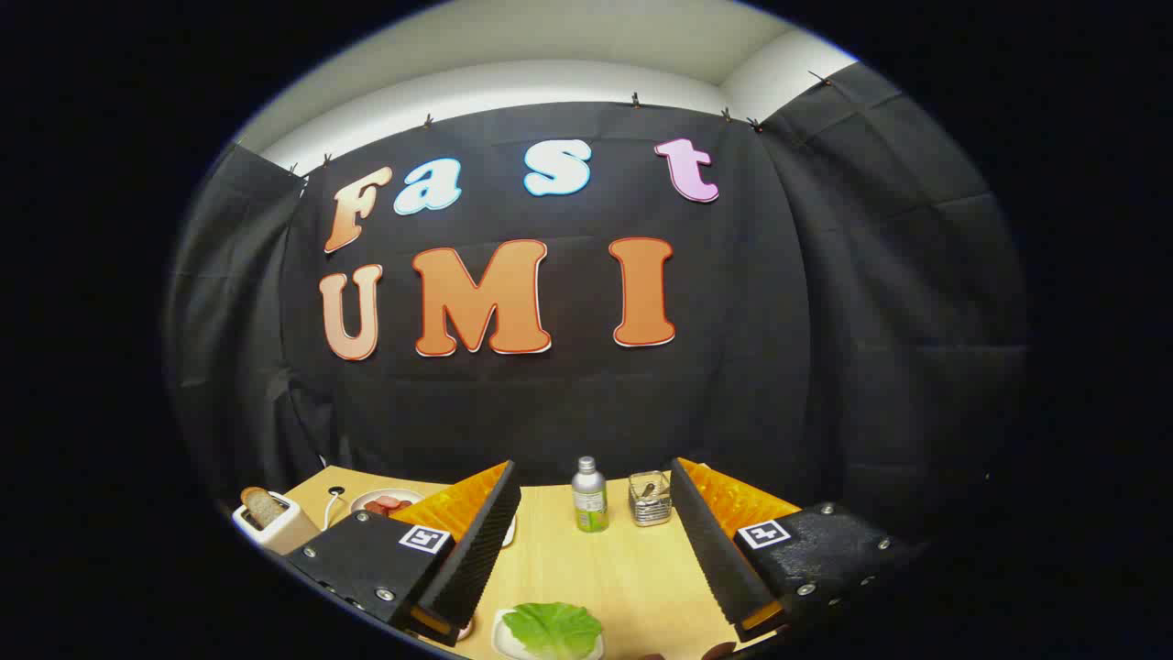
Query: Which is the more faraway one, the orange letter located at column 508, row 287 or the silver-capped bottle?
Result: orange letter
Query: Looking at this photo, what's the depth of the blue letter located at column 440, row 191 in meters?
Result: 0.699
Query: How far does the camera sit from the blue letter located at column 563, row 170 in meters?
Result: 0.724
